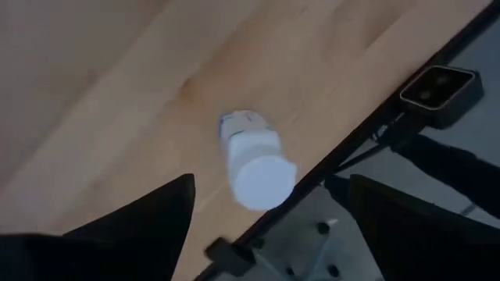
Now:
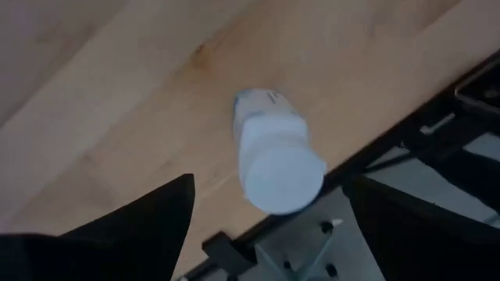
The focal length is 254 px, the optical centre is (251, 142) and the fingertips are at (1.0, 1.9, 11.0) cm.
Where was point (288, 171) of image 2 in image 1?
[267, 175]
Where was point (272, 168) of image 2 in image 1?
[254, 174]
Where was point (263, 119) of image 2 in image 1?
[244, 136]
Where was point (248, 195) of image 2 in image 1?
[238, 197]
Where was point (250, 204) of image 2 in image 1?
[240, 205]
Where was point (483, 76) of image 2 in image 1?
[418, 80]
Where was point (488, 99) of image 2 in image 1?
[423, 100]
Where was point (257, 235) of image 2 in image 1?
[252, 238]
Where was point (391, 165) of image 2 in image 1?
[361, 160]
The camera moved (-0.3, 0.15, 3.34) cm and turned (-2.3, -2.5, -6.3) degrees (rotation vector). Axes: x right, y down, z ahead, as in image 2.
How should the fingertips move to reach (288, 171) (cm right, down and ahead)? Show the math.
Same point in image 1: (267, 175)
Lens distortion: small, but the point shifts too little to triangulate reliably
Depth by eye ~ 12.1 cm
Right of the camera = (x - centre x) * depth / focal length = (288 - 251) * 12.1 / 254 = 1.8 cm
Down from the camera = (y - centre y) * depth / focal length = (171 - 142) * 12.1 / 254 = 1.4 cm
From the fingertips = (right, down, depth) - fingertips = (1.8, 1.4, 12.1) - (1.0, 1.9, 11.0) = (0.8, -0.5, 1.1) cm
Would closing now pinch that exact spot? maybe
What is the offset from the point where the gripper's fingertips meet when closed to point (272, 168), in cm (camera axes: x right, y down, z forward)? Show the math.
Same point in image 1: (254, 174)
Lens distortion: small
With the camera's turn undone = (254, 174) rotated by (2.3, 2.5, 6.3) degrees = (262, 164)
Disparity in x = 262 - 272 = -10 px
Pixels from centre = 262 - 251 = 11 px
Depth = (focal length * move right - pixels from centre * move ahead) / disparity = (254 * (-0.3) - 11 * 3.34) / (-10) = (-76.2 - 36.74) / (-10) = -112.94 / (-10) = 11.3 cm
Right of the camera = (x - centre x) * depth / focal length = (272 - 251) * 11.3 / 254 = 0.9 cm
Down from the camera = (y - centre y) * depth / focal length = (168 - 142) * 11.3 / 254 = 1.2 cm
From the fingertips = (right, down, depth) - fingertips = (0.9, 1.2, 11.3) - (1.0, 1.9, 11.0) = (-0.1, -0.7, 0.3) cm
Would closing now pinch that exact spot? maybe
